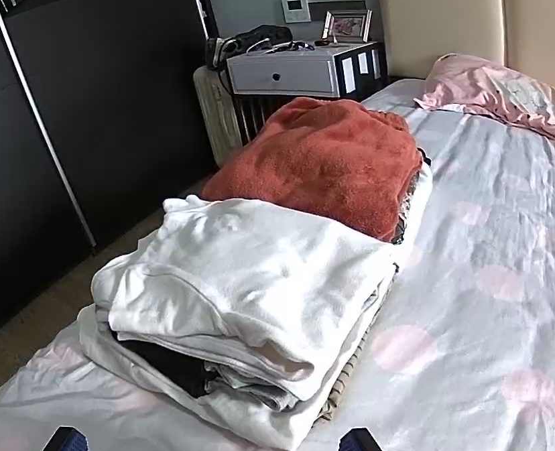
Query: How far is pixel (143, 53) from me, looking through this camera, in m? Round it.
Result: 1.55 meters
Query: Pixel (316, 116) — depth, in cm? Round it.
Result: 62 centimeters
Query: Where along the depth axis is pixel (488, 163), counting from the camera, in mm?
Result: 796 millimeters
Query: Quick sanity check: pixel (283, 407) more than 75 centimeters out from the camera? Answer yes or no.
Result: no
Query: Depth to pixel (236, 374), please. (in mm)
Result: 331 millimeters
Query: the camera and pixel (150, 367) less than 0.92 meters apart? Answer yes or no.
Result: yes
